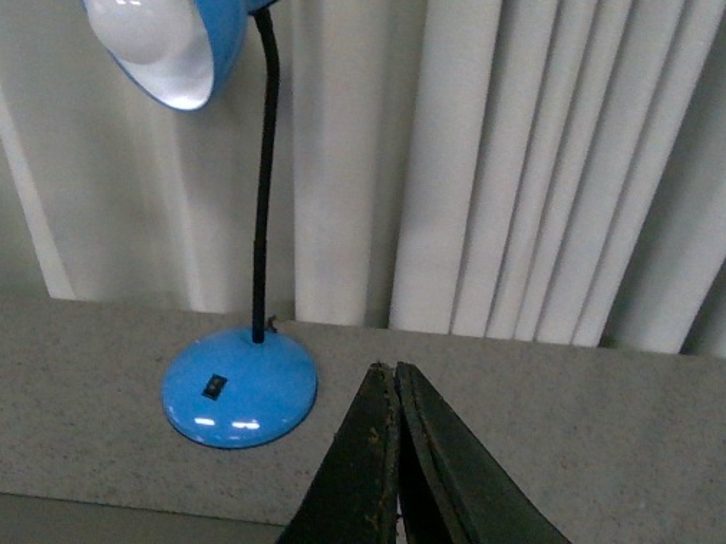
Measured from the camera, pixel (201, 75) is 33 cm away.
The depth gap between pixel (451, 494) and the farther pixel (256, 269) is 41 cm.
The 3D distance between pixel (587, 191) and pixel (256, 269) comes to 29 cm.
